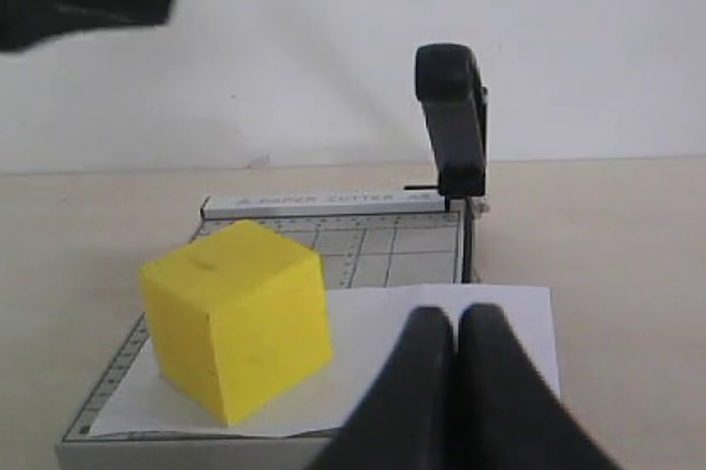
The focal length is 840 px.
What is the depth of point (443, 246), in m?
0.51
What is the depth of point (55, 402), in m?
0.46
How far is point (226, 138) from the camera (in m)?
0.72
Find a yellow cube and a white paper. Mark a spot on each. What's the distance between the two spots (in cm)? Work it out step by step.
Yellow cube: pixel (235, 302), depth ~ 36.7 cm
White paper: pixel (367, 316), depth ~ 44.8 cm
Difference in the image plane ~ 5.5 cm
Depth difference = 44.8 - 36.7 = 8.1 cm
Straight-line distance = sqrt(difference in the image plane**2 + depth difference**2) = sqrt(5.5**2 + 8.1**2) = 9.8 cm
